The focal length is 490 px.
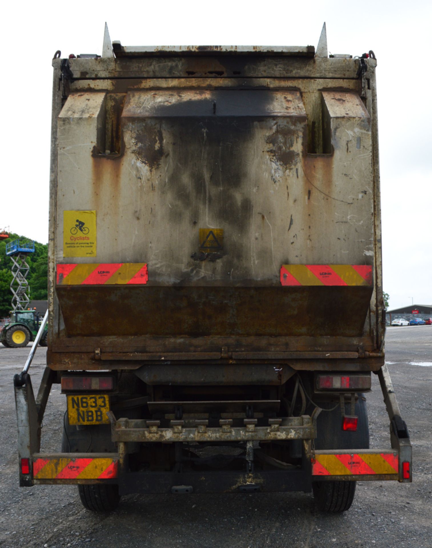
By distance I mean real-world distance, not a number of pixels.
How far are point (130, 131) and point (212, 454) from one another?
3597mm

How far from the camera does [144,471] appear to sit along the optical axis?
346cm

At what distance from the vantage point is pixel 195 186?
133 inches

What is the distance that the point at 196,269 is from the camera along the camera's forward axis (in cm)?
335

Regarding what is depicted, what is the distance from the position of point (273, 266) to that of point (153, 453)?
175 cm

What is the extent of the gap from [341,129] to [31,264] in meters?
76.1

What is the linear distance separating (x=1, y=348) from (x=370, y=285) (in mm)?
23020

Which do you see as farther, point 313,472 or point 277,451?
point 277,451

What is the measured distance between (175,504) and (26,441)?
4.90 ft

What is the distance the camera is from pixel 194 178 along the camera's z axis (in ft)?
11.1

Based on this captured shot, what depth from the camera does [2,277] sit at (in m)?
55.6

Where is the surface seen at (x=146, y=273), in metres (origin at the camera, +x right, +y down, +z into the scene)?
(-0.47, 0.00, 3.33)

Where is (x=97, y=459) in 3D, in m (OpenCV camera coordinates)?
(-0.79, 1.24, 3.25)

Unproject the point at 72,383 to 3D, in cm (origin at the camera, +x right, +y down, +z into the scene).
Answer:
(-103, 79, 349)

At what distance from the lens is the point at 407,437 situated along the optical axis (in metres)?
3.29

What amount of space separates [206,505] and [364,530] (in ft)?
4.19

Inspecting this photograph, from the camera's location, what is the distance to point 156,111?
11.2ft

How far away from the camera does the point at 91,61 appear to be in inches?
143

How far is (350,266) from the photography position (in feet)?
11.0
